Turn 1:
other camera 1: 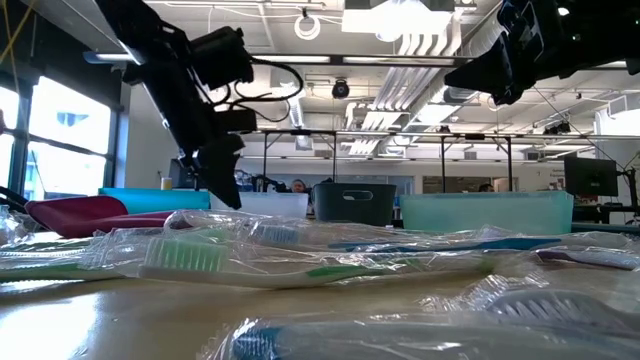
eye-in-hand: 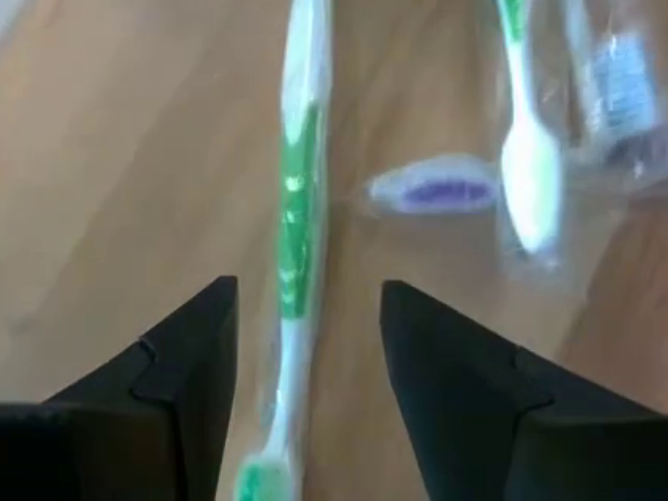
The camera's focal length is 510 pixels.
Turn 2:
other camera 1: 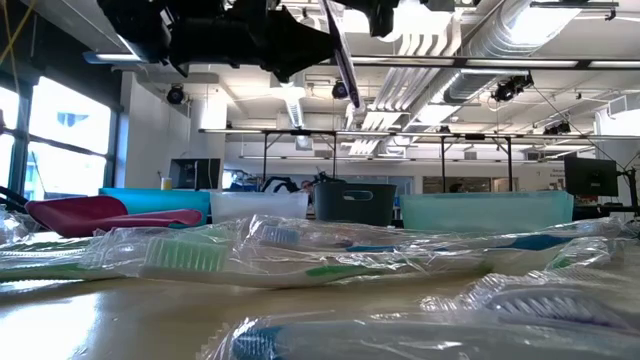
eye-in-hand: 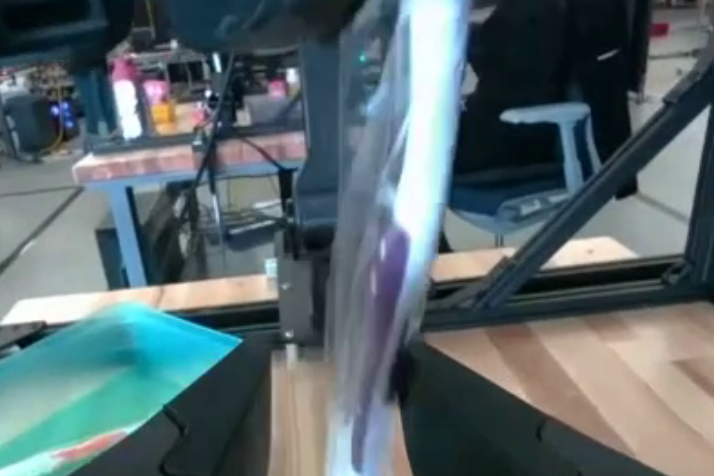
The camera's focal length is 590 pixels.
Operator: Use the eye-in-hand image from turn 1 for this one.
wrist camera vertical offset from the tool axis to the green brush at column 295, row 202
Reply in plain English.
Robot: Target offset 1.1 cm up.
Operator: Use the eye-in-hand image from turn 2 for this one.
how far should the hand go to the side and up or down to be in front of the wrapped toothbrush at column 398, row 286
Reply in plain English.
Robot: 0.6 cm to the right and 2.5 cm up, then it's aligned.
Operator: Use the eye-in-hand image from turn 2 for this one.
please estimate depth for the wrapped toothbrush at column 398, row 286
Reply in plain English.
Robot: Approximately 8.4 cm.
